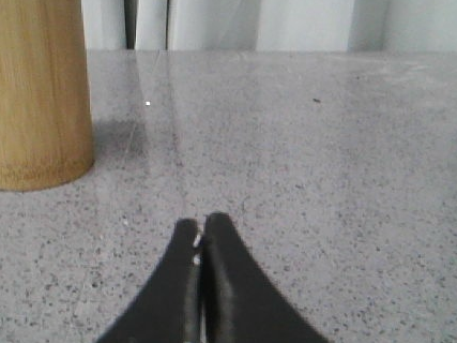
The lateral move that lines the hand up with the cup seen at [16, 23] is 4.3 inches left.
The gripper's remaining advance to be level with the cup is 7.8 inches.
